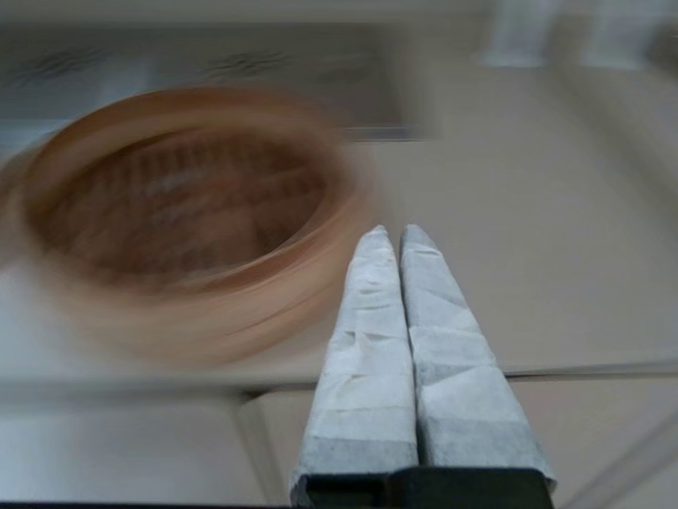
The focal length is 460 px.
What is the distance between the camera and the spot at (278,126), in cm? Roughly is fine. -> 43 cm
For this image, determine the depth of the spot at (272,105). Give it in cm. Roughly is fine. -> 42 cm
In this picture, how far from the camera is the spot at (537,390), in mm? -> 334 mm
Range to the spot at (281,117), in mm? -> 421 mm
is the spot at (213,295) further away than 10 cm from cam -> yes
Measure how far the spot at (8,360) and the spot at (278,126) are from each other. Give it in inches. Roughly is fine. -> 11 in
